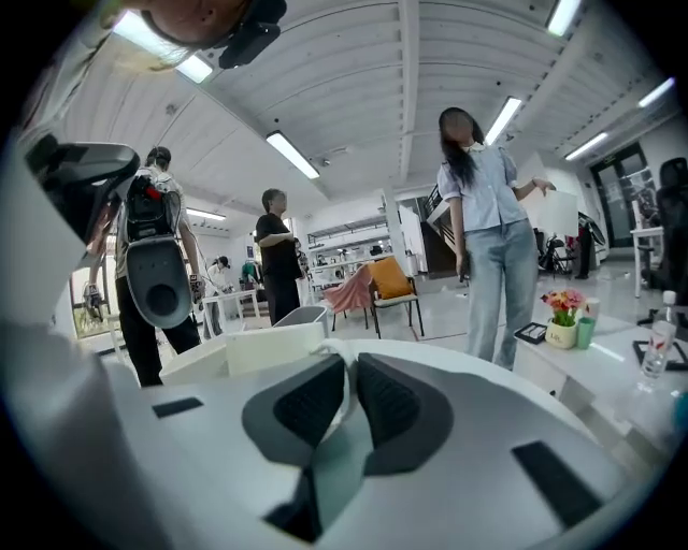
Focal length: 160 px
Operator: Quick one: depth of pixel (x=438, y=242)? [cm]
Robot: 632.1
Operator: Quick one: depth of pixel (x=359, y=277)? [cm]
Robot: 213.2
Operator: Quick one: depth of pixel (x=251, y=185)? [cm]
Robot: 281.2
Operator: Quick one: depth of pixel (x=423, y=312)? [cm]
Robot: 240.8
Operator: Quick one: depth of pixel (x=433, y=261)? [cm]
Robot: 567.5
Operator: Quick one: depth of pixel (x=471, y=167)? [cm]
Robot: 62.2
